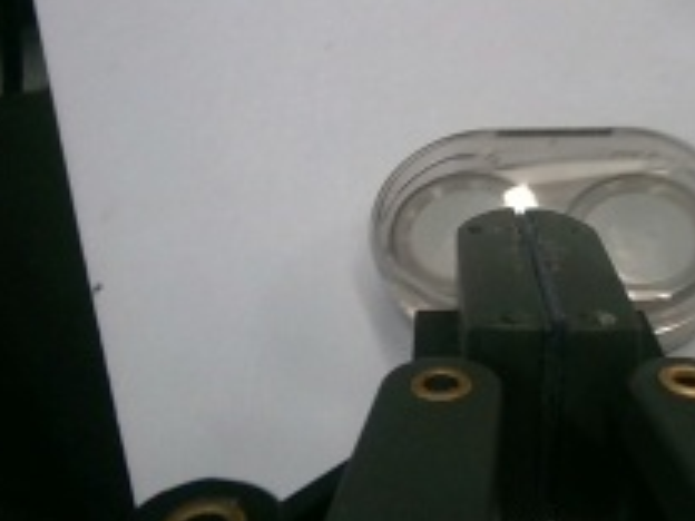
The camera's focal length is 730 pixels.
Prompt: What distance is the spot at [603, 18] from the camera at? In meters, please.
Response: 0.172 m from the camera.

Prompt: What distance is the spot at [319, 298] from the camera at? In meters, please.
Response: 0.146 m from the camera.

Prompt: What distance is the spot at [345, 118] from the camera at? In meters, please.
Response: 0.173 m from the camera.

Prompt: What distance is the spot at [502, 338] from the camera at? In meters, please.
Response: 0.076 m from the camera.

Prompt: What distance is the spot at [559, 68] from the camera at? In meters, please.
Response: 0.166 m from the camera.

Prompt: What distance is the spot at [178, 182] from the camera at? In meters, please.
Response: 0.174 m from the camera.

